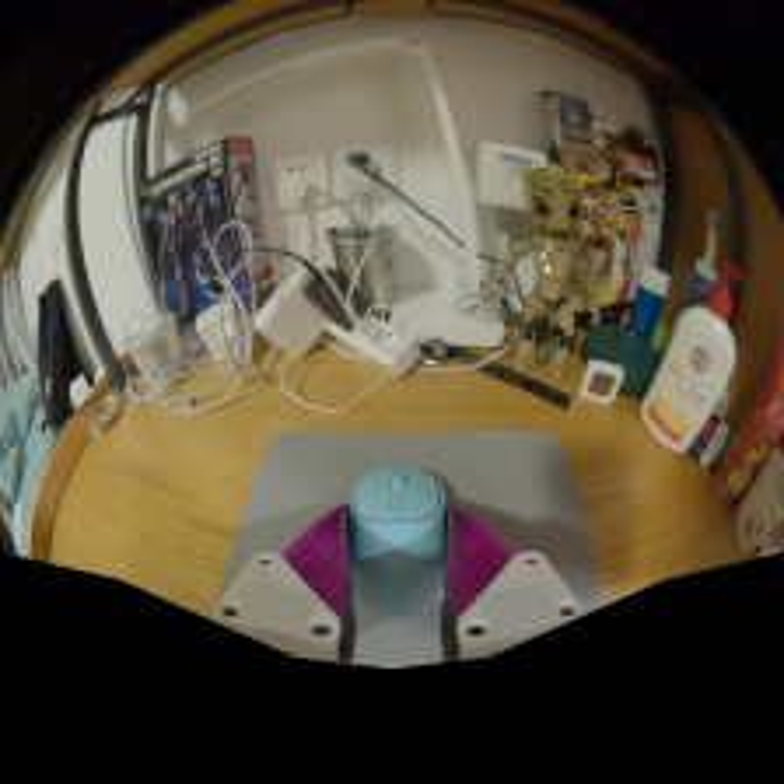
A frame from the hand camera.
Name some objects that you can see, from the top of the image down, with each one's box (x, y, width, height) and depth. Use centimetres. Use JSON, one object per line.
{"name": "wooden robot figurine", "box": [494, 164, 87, 214], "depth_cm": 30.4}
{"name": "stainless steel cup", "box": [326, 224, 73, 80], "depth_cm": 35.3}
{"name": "white cable", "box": [346, 242, 60, 112], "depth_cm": 31.1}
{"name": "white power adapter", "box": [256, 270, 73, 87], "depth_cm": 32.5}
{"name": "white power adapter", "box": [196, 304, 49, 56], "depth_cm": 28.9}
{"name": "teal container", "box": [581, 326, 81, 73], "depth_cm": 27.4}
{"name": "black ruler", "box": [455, 350, 115, 60], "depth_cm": 28.7}
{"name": "small white square frame", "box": [578, 360, 45, 42], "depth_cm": 26.3}
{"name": "gray mouse pad", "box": [220, 430, 382, 235], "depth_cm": 21.3}

